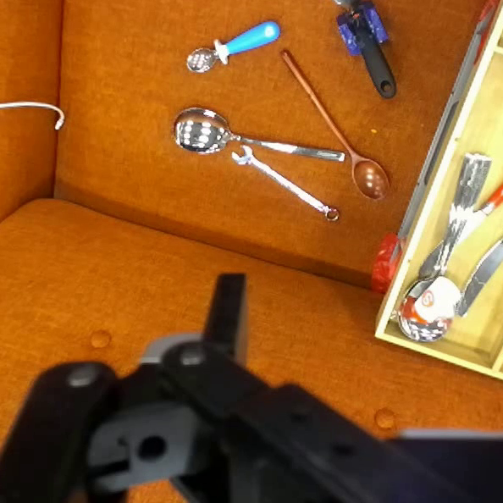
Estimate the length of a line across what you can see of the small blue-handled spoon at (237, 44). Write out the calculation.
Real size ≈ 13.1 cm
Edges: (187, 64), (278, 29)
Size in the image = √((278 - 187)² + (64 - 29)²) = 97 px
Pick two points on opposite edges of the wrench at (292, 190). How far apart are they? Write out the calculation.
Real size ≈ 15.8 cm
Edges: (243, 155), (334, 220)
Size in the image = √((334 - 243)² + (220 - 155)²) = 112 px
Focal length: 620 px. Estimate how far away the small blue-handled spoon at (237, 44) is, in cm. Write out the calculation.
Distance from the camera = focal length × real size / size in the image = 620 × 13.1 / 97 = 83.7 cm
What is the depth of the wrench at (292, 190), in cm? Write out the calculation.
Distance from the camera = focal length × real size / size in the image = 620 × 15.8 / 112 = 87.5 cm
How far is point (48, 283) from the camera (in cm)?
80.7
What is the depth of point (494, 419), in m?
0.76
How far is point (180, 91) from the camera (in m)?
0.84
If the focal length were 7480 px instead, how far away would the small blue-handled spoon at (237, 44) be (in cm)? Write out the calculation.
Distance from the camera = focal length × real size / size in the image = 7480 × 13.1 / 97 = 1010.2 cm
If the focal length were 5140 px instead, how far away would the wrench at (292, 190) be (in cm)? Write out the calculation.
Distance from the camera = focal length × real size / size in the image = 5140 × 15.8 / 112 = 725.1 cm
